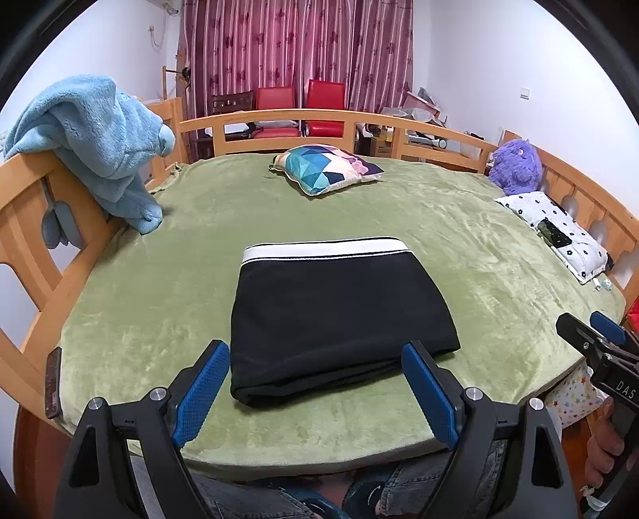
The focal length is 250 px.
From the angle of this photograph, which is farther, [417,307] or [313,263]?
[313,263]

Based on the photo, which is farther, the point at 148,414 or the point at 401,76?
the point at 401,76

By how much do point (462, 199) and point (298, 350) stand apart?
0.995 meters

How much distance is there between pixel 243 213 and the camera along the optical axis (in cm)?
68.5

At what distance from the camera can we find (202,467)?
234mm

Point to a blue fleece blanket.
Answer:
[95, 143]

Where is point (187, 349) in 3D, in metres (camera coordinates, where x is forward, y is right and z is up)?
(0.344, -0.205, -0.114)

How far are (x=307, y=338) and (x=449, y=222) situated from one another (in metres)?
0.658

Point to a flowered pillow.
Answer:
[558, 228]

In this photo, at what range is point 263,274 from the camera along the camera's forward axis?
41.7 cm

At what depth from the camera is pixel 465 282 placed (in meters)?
0.495

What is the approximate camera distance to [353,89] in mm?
1905

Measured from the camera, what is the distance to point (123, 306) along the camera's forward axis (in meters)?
0.391

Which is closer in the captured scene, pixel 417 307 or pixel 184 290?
pixel 417 307

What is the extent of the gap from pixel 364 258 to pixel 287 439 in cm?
32.3

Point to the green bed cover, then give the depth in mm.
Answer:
[479, 247], 616 mm

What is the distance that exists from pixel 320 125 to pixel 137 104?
1660mm

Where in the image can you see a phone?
(53, 381)

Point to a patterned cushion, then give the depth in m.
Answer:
(325, 168), 0.773 m

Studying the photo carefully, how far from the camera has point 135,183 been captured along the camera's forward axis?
578 millimetres

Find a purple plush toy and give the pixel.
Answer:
(514,161)

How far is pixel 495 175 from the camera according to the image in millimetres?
1143

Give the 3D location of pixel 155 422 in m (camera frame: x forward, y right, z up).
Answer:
(0.061, -0.055, -0.050)
